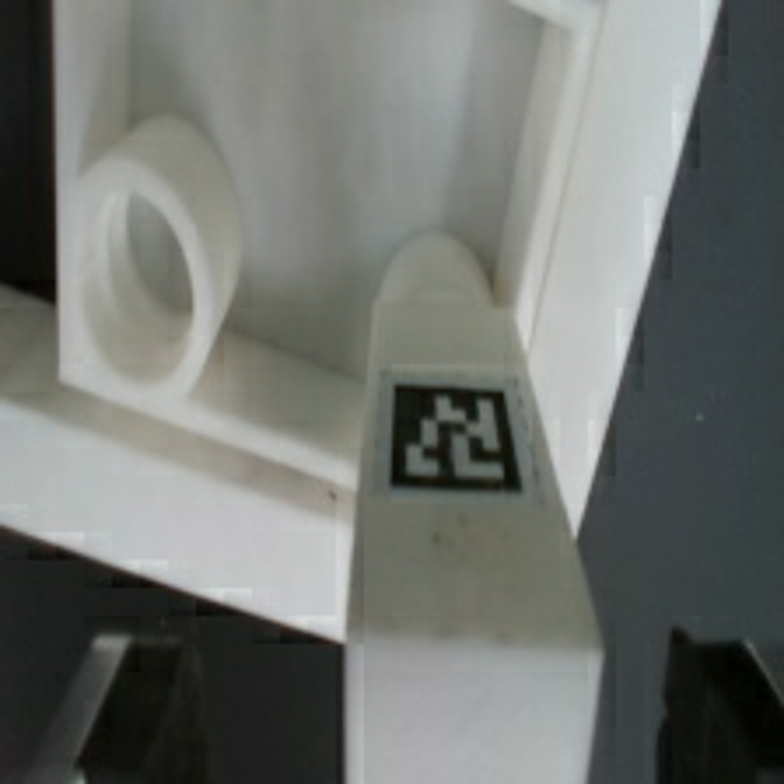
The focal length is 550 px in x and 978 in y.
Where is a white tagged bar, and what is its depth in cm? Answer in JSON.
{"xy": [449, 432], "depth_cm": 9.7}
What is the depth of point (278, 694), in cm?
18.7
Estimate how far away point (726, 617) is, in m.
0.18
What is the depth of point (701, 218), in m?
0.15
